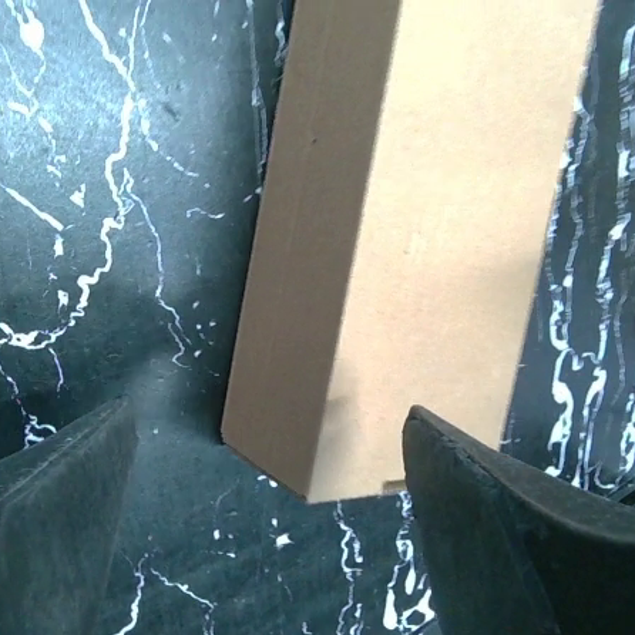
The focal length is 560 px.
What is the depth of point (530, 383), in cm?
31.8
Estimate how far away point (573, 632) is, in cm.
6.5
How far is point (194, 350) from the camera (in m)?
0.190
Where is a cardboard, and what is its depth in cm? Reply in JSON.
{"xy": [423, 121], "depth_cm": 15.6}
